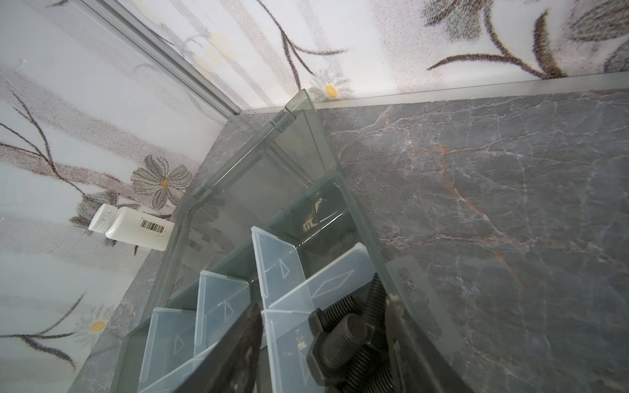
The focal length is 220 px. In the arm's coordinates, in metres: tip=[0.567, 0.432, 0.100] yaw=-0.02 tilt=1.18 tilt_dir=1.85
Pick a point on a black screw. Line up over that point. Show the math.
Black screw: at (341, 344)
Where the gripper would land: (364, 324)
Error right in the image ≈ -0.014 m
Error up in the image ≈ -0.008 m
Image right, in the arm's axes = (cos(yaw), sin(yaw)) = (cos(-0.02), sin(-0.02)) = (1.000, -0.020)
Image up, in the arm's axes = (-sin(yaw), cos(yaw)) = (0.020, 1.000)
Move = error right × image right + error up × image up = -0.014 × (1.000, -0.020) + (-0.008) × (0.020, 1.000) = (-0.014, -0.008) m
New position = tip + move = (0.567, 0.432) + (-0.014, -0.008) = (0.553, 0.424) m
Distance to move = √((-0.014)² + (-0.008)²) = 0.016 m
Lined up already (within 0.02 m)? 0.016 < 0.02, so yes
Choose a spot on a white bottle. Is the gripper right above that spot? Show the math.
White bottle: at (127, 225)
Where the gripper would land: (364, 324)
Error right in the image ≈ -0.365 m
Error up in the image ≈ 0.144 m
Image right, in the arm's axes = (cos(yaw), sin(yaw)) = (cos(-0.02), sin(-0.02)) = (1.000, -0.020)
Image up, in the arm's axes = (-sin(yaw), cos(yaw)) = (0.020, 1.000)
Move = error right × image right + error up × image up = -0.365 × (1.000, -0.020) + 0.144 × (0.020, 1.000) = (-0.362, 0.151) m
New position = tip + move = (0.567, 0.432) + (-0.362, 0.151) = (0.205, 0.583) m
Distance to move = √((-0.362)² + 0.151²) = 0.392 m
Lined up (within 0.02 m)? 0.392 ≥ 0.02, so no
